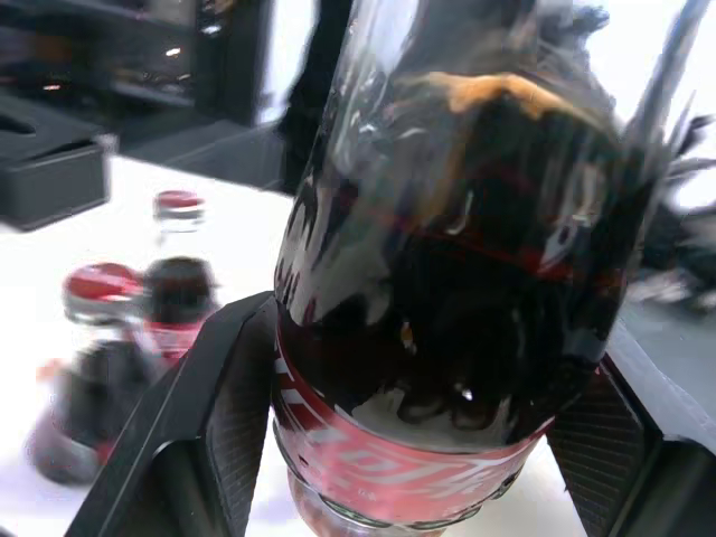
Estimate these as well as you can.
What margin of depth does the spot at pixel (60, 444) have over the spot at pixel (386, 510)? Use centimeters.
Approx. 13.5 cm.
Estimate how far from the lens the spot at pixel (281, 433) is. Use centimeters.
Approx. 7.8 cm.
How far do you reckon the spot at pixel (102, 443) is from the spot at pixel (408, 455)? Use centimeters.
Approx. 20.1 cm.
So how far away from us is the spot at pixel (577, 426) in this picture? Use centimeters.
Approx. 7.1 cm.
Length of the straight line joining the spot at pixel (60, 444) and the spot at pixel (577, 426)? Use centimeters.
Approx. 23.0 cm.
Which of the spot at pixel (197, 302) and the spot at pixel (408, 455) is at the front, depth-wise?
The spot at pixel (408, 455).
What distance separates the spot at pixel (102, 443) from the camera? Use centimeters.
Approx. 20.7 cm.
